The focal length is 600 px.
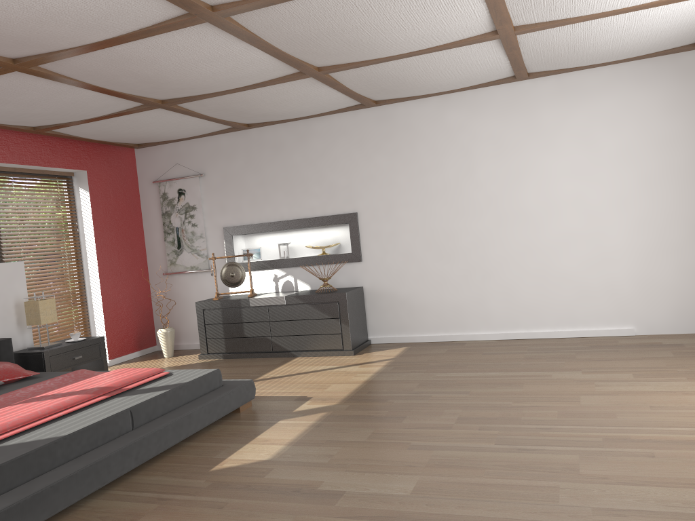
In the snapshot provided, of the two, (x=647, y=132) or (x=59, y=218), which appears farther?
(x=59, y=218)

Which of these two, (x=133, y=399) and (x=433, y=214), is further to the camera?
(x=433, y=214)

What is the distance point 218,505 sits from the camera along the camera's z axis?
2681mm

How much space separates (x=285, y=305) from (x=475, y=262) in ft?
6.26

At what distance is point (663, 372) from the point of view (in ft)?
13.5

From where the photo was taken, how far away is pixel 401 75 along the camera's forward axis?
4.67m

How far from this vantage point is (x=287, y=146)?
643cm

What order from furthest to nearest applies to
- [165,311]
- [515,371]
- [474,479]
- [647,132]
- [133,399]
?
1. [165,311]
2. [647,132]
3. [515,371]
4. [133,399]
5. [474,479]

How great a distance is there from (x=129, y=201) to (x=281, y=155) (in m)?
1.93

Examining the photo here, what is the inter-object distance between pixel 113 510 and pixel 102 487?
0.34m

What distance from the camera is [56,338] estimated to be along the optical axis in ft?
20.1

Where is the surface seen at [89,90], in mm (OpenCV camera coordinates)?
(-1862, -1226, 4340)

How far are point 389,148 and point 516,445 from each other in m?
3.67

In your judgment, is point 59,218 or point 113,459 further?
point 59,218

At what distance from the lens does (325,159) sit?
629 centimetres

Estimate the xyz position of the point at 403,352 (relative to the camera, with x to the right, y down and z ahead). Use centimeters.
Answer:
(52, 86, 564)

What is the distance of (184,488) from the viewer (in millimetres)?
2905

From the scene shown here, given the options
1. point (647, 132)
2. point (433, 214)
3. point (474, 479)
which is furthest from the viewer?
point (433, 214)

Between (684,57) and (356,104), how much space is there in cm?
286

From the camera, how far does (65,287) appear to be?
6.20 metres

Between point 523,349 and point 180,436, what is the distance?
308 centimetres

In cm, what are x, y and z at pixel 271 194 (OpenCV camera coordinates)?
(-82, -72, 653)

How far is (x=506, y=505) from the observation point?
7.91 feet
